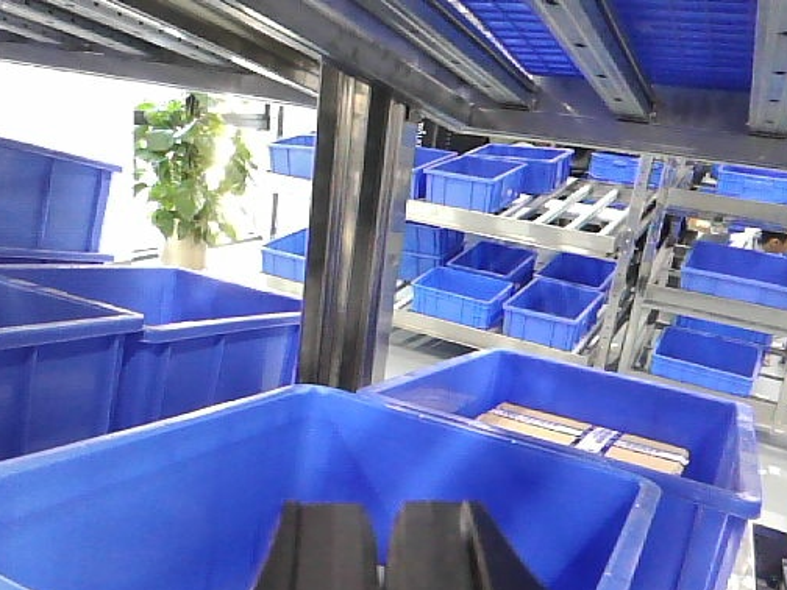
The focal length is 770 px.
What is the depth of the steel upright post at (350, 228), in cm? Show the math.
Actual size: about 11.9 cm
Edge pixels: (310, 225), (400, 232)
Size in the image = sqrt((400 - 310)^2 + (232 - 225)^2) = 90 px
Depth = focal length * actual size / size in the image = 770 * 11.9 / 90 = 101.8 cm
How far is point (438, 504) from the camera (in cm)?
11.8
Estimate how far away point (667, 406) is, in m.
1.005
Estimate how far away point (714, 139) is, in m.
0.882
